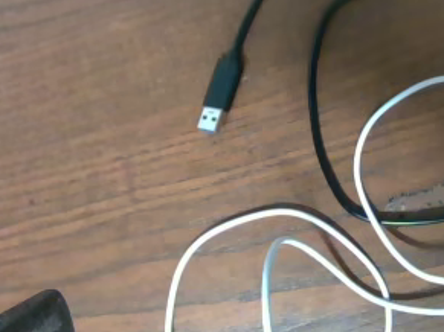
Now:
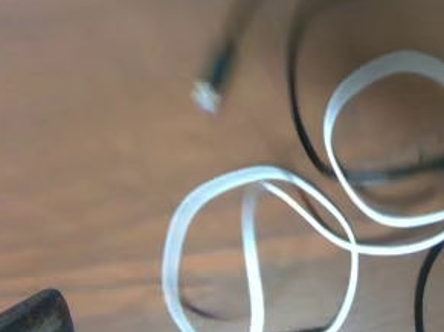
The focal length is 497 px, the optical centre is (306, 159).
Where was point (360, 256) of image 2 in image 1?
[395, 313]
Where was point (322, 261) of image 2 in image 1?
[350, 317]
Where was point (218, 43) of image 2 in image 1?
[224, 49]
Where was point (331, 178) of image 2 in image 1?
[362, 220]
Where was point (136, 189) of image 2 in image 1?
[126, 227]
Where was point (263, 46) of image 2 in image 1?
[277, 53]
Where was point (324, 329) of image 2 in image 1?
out of view
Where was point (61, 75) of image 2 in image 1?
[35, 86]
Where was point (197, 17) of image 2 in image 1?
[198, 17]
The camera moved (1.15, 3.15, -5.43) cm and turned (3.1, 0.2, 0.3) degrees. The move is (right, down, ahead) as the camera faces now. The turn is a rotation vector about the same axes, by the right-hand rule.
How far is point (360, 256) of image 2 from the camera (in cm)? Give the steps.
Match in image 1: (395, 313)
Lens distortion: small
Without the rotation = (395, 313) rotated by (-3.1, -0.2, -0.3) degrees = (396, 342)
Disparity in y = 342 − 256 = 86 px
Pixels from centre = 342 − 159 = 183 px
Depth = (focal length × move down − pixels from centre × move ahead) / disparity = (497 × 3.15 − 183 × (-5.43)) / 86 = (1565.55 − (-993.69)) / 86 = 2559.24 / 86 = 29.8 cm
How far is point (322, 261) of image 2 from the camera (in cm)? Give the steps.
Match in image 1: (350, 317)
Lens distortion: small
Without the rotation = (350, 317) rotated by (-3.1, -0.2, -0.3) degrees = (350, 347)
Disparity in y = 347 − 261 = 86 px
Pixels from centre = 347 − 159 = 188 px
Depth = (focal length × move down − pixels from centre × move ahead) / disparity = (497 × 3.15 − 188 × (-5.43)) / 86 = (1565.55 − (-1020.84)) / 86 = 2586.39 / 86 = 30.1 cm
